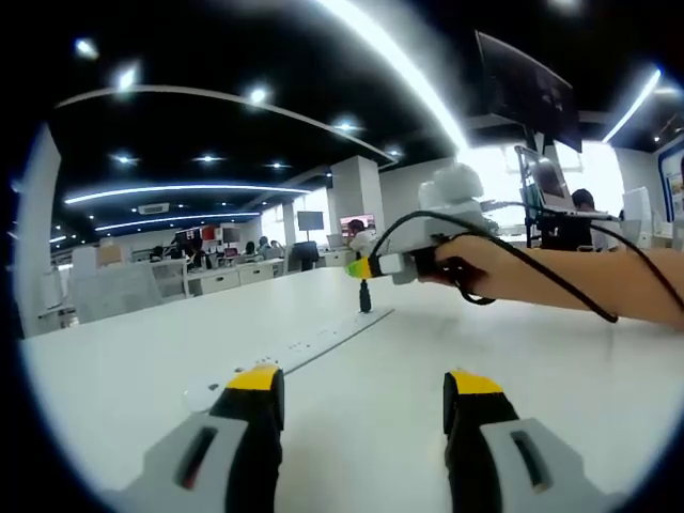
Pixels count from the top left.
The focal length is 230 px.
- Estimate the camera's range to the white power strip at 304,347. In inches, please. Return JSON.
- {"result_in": 9.5}
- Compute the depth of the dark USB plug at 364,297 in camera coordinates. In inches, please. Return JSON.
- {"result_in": 12.9}
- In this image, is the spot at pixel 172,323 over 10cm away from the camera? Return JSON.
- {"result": true}
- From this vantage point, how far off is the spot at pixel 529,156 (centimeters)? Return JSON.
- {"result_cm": 55.8}
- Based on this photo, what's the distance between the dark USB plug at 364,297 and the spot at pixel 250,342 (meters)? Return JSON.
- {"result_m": 0.174}
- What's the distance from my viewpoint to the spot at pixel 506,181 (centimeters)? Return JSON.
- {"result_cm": 350.8}
